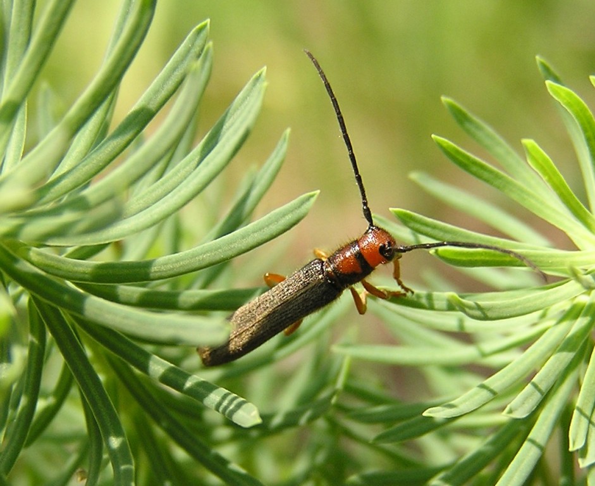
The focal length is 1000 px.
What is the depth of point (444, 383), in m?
0.047
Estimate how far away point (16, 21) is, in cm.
3.6
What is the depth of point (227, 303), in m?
0.039
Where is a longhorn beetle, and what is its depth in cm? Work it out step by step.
Pixel: (324, 275)
Edges: (205, 364), (384, 230)
Size in pixels = sqrt((384 - 205)^2 + (364 - 230)^2) = 224 px
Real size ≈ 1.1 cm
Distance from the camera = focal length * real size / size in pixels = 1000 * 1.1 / 224 = 4.9 cm
